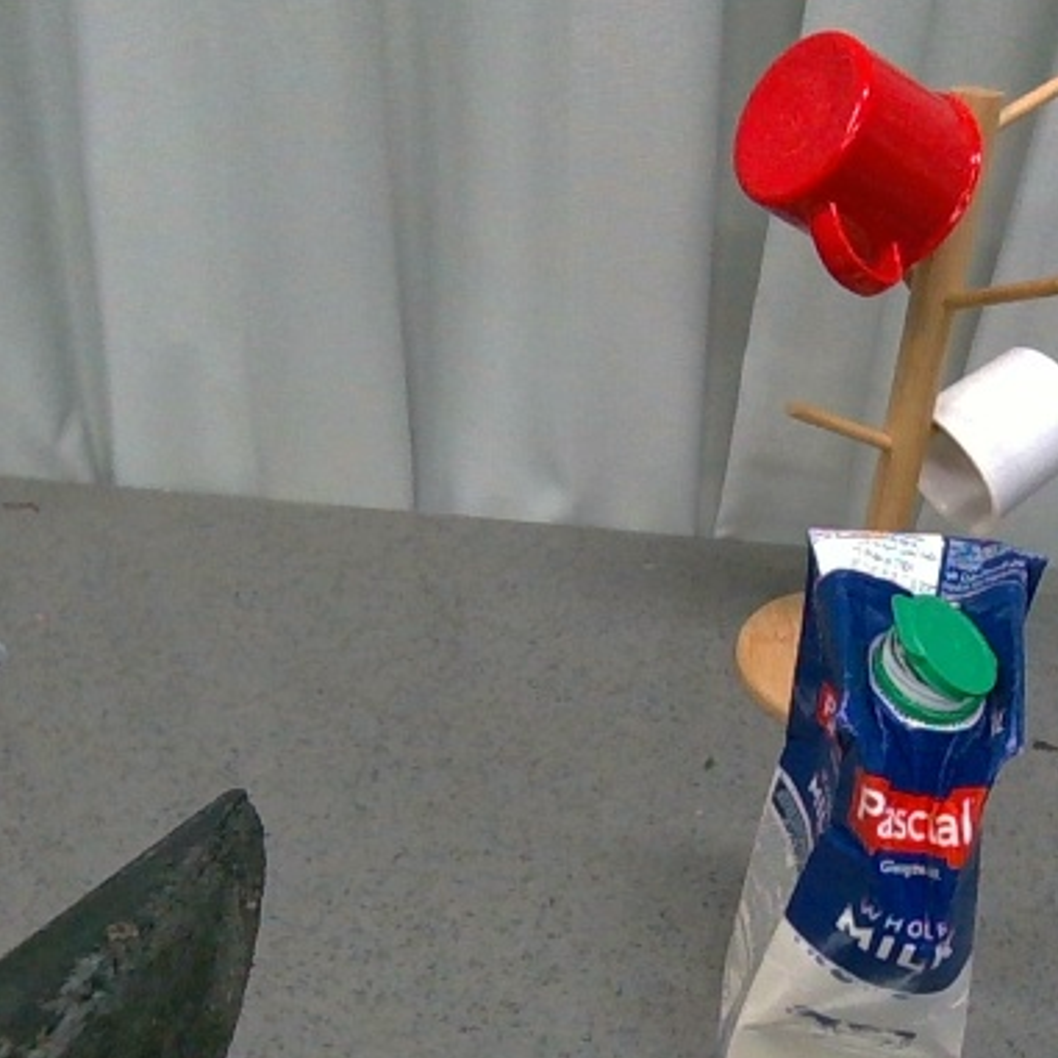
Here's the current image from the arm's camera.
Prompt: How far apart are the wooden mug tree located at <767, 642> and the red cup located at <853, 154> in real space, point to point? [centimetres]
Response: 27.4

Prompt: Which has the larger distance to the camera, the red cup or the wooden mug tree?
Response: wooden mug tree

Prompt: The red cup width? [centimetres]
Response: 9.2

